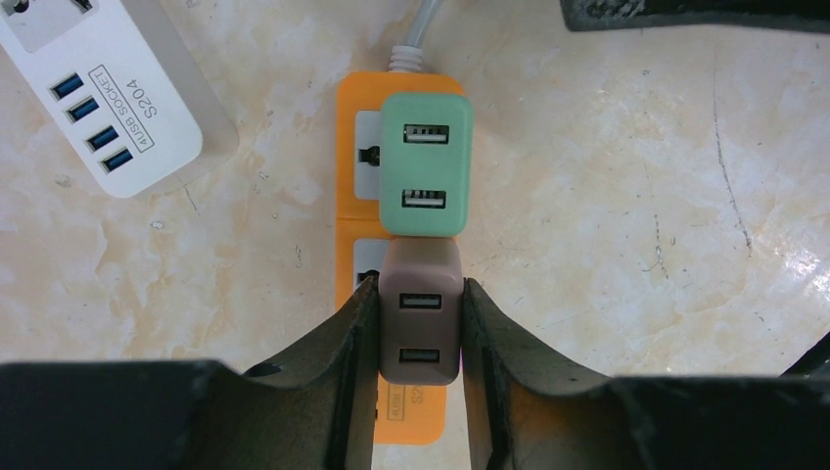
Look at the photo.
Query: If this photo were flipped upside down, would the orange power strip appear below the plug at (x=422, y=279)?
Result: no
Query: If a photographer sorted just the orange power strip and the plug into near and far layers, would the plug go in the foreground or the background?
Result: the foreground
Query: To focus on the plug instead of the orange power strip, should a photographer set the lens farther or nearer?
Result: nearer
